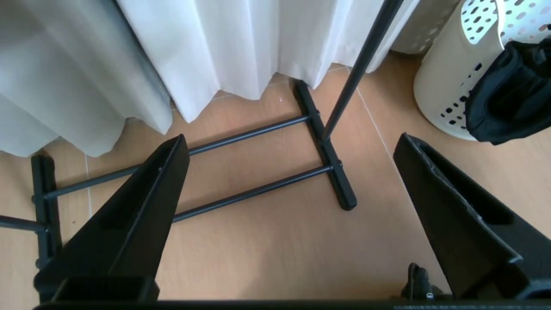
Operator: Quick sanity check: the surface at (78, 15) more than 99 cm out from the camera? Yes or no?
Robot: no
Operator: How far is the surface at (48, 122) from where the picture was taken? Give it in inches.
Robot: roughly 23.1 in
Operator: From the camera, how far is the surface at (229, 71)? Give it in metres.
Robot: roughly 0.727 m
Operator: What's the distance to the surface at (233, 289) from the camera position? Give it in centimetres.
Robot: roughly 68.4 cm
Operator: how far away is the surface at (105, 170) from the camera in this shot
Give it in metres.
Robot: roughly 0.779 m
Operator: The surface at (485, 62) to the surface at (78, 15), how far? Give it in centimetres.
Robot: roughly 74.1 cm
